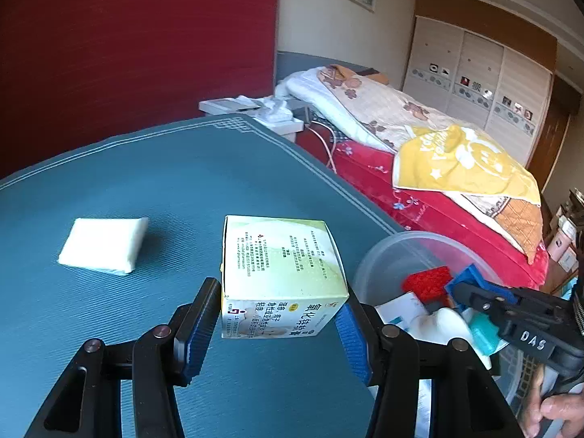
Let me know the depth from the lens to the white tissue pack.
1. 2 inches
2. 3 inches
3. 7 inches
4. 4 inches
3.
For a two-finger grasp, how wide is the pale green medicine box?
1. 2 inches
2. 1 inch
1.
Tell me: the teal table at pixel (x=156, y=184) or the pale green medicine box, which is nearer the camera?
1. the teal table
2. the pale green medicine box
2.
